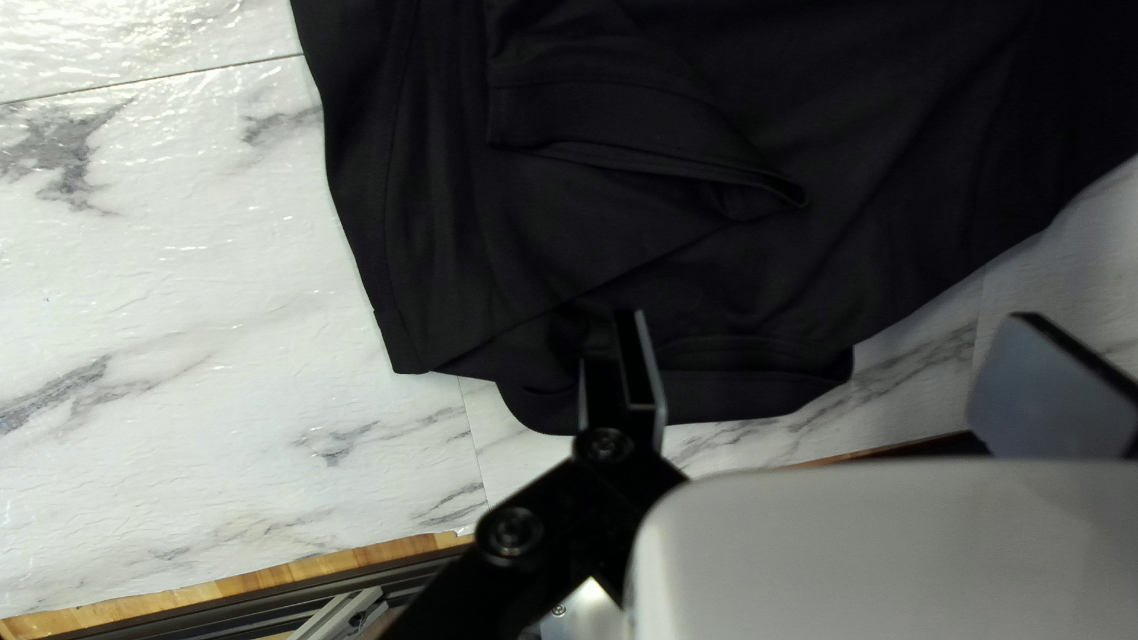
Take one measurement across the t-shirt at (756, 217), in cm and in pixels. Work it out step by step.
Actual size ≈ 36.7 cm
Opposite edges: (340, 217), (1053, 217)
Size in pixels = 1053 − 340 = 713 px
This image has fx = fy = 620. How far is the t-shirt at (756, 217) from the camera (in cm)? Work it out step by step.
Depth = focal length × actual size / size in pixels = 620 × 36.7 / 713 = 31.9 cm
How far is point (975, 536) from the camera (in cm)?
7.0
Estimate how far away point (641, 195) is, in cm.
29.8
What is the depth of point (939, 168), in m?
0.322
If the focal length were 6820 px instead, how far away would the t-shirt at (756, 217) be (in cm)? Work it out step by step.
Depth = focal length × actual size / size in pixels = 6820 × 36.7 / 713 = 351.0 cm
